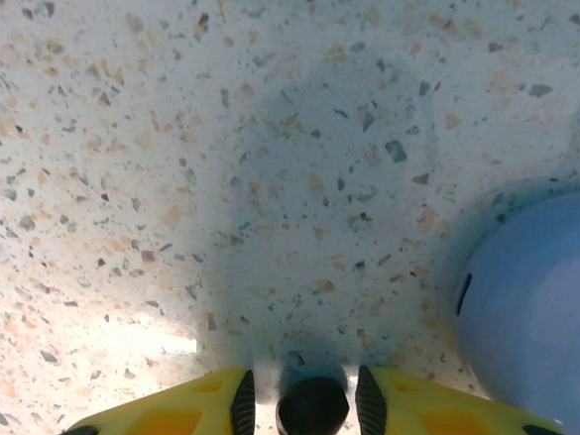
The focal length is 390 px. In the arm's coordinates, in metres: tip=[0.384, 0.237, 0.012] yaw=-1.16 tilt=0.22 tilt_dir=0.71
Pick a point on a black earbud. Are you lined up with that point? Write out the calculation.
Black earbud: at (313, 411)
Going straight down, the gripper lands at: (306, 385)
Error right in the picture: about 0.001 m
Error up in the picture: about -0.002 m
Picture right, in the arm's axes = (cos(yaw), sin(yaw)) = (cos(-1.16), sin(-1.16)) = (0.399, -0.917)
Picture up, in the arm's axes = (-sin(yaw), cos(yaw)) = (0.917, 0.399)
Move = error right * picture right + error up * picture up = 0.001 * (0.399, -0.917) + (-0.002) * (0.917, 0.399) = (-0.001, -0.002) m
New position = tip + move = (0.384, 0.237) + (-0.001, -0.002) = (0.383, 0.235) m
Length of the move = sqrt((-0.001)^2 + (-0.002)^2) = 0.002 m
Lined up (within 0.02 m)? 0.002 < 0.02, so yes
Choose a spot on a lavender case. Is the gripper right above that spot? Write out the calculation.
Lavender case: at (547, 317)
Going straight down, the gripper lands at: (306, 385)
Error right in the picture: about 0.042 m
Error up in the picture: about 0.027 m
Picture right, in the arm's axes = (cos(yaw), sin(yaw)) = (cos(-1.16), sin(-1.16)) = (0.399, -0.917)
Picture up, in the arm's axes = (-sin(yaw), cos(yaw)) = (0.917, 0.399)
Move = error right * picture right + error up * picture up = 0.042 * (0.399, -0.917) + 0.027 * (0.917, 0.399) = (0.042, -0.028) m
New position = tip + move = (0.384, 0.237) + (0.042, -0.028) = (0.426, 0.209) m
Length of the move = sqrt(0.042^2 + (-0.028)^2) = 0.050 m
Lined up (within 0.02 m)? 0.050 >= 0.02, so no
